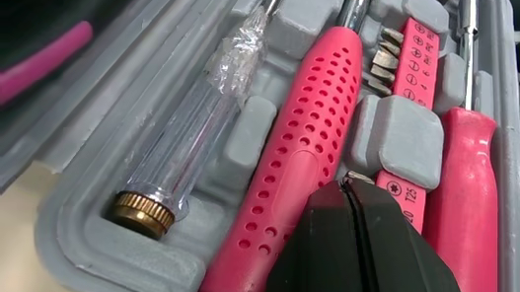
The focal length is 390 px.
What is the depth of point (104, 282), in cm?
7.5
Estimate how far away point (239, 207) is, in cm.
10.0
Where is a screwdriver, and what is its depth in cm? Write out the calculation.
Pixel: (299, 161)
Opposite edges: (273, 126), (340, 156)
Size in the image = sqrt((340 - 273)^2 + (156 - 126)^2) = 73 px
Real size: about 2.0 cm
Distance from the camera = focal length * real size / size in the image = 390 * 2.0 / 73 = 10.7 cm
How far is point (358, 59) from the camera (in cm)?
13.3
